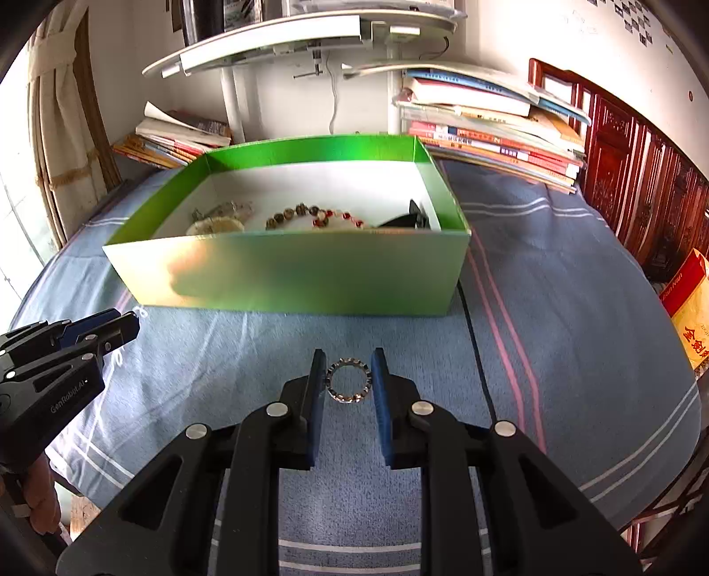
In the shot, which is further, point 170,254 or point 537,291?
point 537,291

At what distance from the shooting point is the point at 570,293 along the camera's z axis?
7.71 inches

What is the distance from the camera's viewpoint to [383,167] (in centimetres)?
30.4

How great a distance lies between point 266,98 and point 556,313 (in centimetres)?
67.1

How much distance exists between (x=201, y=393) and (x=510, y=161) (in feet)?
1.592

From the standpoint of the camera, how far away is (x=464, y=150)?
1.207 ft

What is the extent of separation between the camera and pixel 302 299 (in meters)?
0.182

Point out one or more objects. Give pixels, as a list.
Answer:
- studded ring [348, 380]

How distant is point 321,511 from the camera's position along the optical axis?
0.345ft

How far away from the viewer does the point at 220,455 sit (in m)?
0.061

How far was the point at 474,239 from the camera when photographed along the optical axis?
0.814 feet

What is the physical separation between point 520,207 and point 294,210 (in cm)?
27.7

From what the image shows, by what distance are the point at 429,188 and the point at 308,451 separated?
23.1 cm

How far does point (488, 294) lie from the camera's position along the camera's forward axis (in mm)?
201

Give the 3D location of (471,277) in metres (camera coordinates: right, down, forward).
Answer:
(0.102, -0.009, 0.214)

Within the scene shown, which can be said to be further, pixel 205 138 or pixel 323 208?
pixel 205 138

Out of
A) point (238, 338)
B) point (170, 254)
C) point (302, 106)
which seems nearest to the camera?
point (170, 254)

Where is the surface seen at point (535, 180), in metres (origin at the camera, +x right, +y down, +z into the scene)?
(0.299, -0.175, 0.343)
